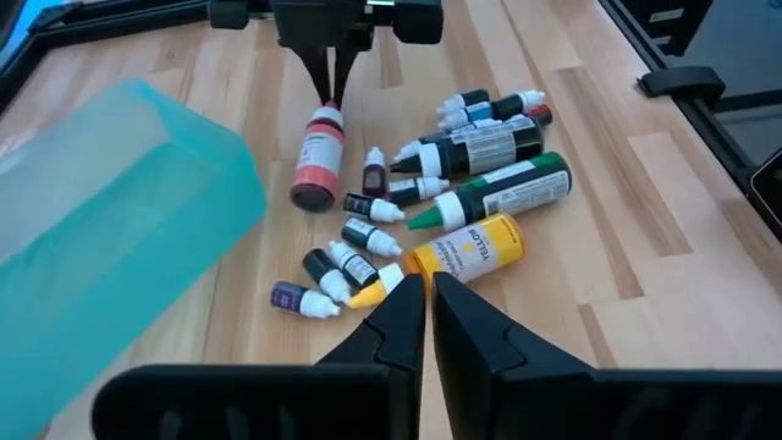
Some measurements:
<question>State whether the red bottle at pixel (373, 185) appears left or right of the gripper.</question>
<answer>left</answer>
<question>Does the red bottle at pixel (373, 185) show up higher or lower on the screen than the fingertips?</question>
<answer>higher</answer>
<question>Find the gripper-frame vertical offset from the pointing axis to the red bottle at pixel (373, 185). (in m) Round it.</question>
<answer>down 0.02 metres</answer>
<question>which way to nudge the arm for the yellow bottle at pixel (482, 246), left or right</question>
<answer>right</answer>
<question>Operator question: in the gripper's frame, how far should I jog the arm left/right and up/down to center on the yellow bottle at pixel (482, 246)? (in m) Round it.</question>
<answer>right 0.05 metres, down 0.04 metres</answer>
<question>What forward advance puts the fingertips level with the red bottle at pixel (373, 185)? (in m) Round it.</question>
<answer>about 0.21 metres</answer>
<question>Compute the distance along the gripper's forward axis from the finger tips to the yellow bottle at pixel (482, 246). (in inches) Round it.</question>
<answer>about 5 inches</answer>
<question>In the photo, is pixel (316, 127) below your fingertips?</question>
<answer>no</answer>
